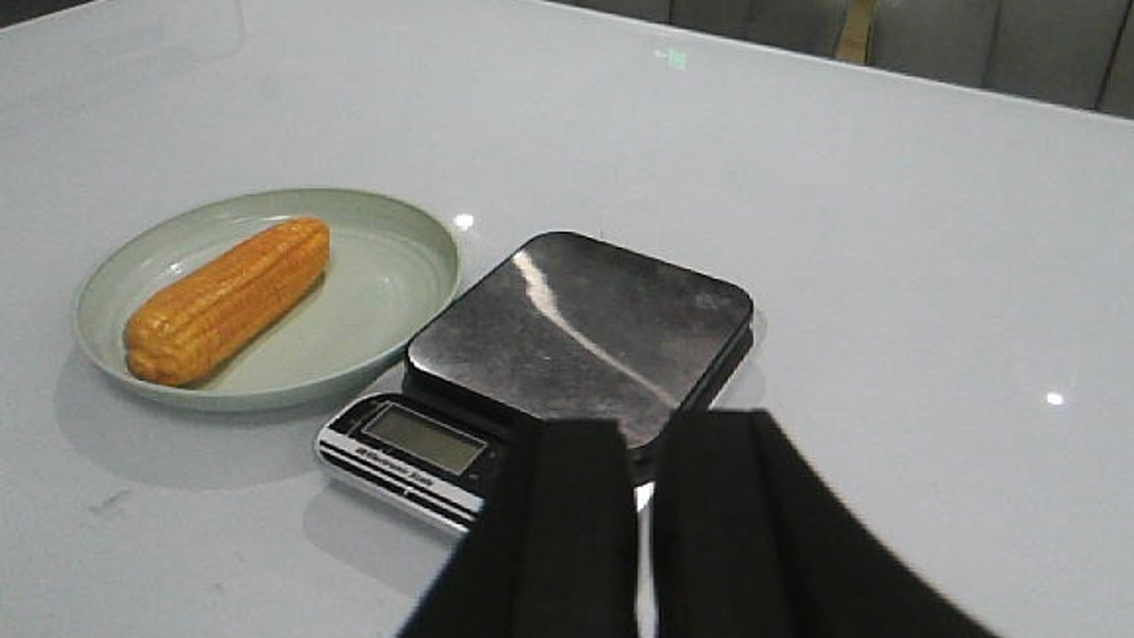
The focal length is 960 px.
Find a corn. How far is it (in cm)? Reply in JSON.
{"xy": [199, 322], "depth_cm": 47.0}
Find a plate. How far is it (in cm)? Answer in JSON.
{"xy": [395, 269], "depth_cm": 57.0}
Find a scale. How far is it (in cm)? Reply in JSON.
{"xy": [581, 328], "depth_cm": 47.6}
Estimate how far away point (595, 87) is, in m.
0.838
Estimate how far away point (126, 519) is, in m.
0.415
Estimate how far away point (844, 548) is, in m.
0.084
